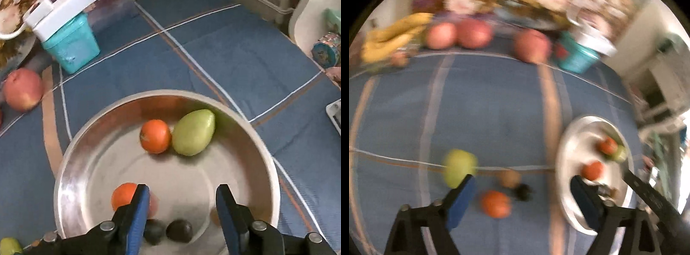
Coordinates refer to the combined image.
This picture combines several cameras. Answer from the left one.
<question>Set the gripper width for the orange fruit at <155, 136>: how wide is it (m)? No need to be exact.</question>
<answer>0.03 m.</answer>
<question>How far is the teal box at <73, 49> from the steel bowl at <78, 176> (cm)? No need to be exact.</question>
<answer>20 cm.</answer>
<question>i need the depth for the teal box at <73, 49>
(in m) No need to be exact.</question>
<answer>0.25 m.</answer>
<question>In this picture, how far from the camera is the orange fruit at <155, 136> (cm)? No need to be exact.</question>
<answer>19 cm.</answer>
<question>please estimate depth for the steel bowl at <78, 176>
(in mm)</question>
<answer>202 mm.</answer>
